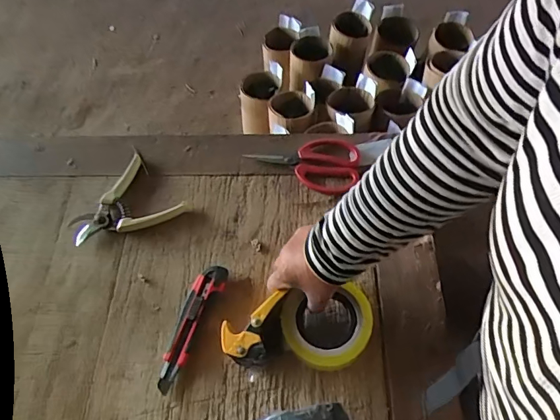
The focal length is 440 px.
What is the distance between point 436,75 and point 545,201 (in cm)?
113.2

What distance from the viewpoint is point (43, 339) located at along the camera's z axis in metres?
0.599

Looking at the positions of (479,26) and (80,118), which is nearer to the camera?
(80,118)

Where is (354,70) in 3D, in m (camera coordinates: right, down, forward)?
(0.235, -0.442, 1.405)

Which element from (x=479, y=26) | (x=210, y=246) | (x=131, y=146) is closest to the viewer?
(x=210, y=246)

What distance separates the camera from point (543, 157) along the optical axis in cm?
20.7

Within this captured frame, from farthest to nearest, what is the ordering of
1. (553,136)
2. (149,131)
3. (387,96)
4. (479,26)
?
(479,26) → (149,131) → (387,96) → (553,136)

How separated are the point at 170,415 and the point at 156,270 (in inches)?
7.59

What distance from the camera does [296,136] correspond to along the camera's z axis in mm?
747

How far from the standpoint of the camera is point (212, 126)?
1.720 m

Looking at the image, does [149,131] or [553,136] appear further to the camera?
[149,131]

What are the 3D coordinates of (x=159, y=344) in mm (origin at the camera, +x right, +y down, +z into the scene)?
(-160, 178, 590)

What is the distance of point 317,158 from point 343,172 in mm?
46

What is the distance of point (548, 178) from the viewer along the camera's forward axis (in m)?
0.202

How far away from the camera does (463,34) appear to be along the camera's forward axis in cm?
149.9

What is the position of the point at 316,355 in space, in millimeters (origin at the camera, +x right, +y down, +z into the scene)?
(43, 172, 525)

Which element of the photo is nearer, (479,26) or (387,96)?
(387,96)

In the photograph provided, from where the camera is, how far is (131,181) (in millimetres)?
718

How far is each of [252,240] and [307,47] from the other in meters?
0.964

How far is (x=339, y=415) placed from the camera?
453 mm

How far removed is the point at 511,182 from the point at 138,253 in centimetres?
53.5

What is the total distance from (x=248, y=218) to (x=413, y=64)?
3.006 feet

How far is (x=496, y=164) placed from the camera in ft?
1.155
